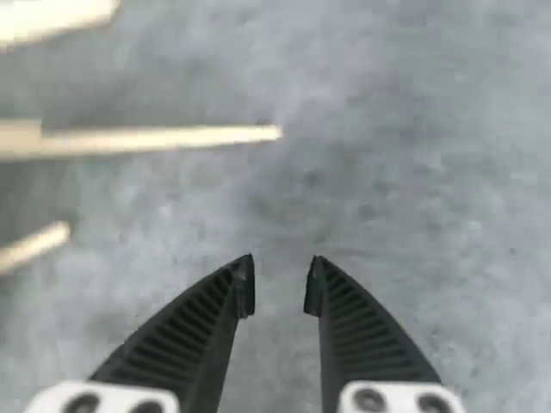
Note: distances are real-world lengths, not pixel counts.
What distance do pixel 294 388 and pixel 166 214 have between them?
0.263 ft

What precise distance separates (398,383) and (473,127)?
9.5 centimetres

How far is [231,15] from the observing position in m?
0.131

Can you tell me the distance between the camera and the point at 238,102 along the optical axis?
0.441 feet

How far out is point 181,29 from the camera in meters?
0.131

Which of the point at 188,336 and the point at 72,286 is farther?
the point at 72,286

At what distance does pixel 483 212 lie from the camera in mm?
139

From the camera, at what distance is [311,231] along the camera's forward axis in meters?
0.140

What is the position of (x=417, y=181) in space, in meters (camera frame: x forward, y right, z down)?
(0.137, 0.051, -0.007)

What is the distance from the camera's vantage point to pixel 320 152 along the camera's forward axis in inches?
5.36

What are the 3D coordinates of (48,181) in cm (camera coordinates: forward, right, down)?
(13.8, -7.8, -0.8)

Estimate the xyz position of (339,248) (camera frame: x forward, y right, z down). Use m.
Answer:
(0.140, 0.024, 0.016)

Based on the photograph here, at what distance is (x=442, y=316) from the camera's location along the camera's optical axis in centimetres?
14.4

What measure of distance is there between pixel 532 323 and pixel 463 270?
0.034m

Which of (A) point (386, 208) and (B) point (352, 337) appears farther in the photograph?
(A) point (386, 208)

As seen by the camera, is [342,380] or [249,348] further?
[249,348]

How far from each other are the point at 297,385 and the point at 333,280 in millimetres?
55

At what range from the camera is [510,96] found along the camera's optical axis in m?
0.134

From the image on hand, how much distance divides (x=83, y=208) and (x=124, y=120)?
3.5 cm

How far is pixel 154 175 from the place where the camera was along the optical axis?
0.138 m

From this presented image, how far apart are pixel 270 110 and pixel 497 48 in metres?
0.079
